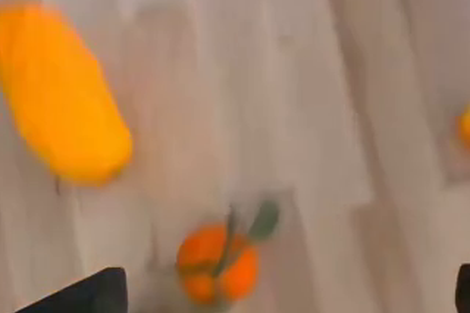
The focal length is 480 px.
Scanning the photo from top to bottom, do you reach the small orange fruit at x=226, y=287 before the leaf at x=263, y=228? No
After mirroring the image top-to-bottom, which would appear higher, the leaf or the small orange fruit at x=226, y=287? The small orange fruit
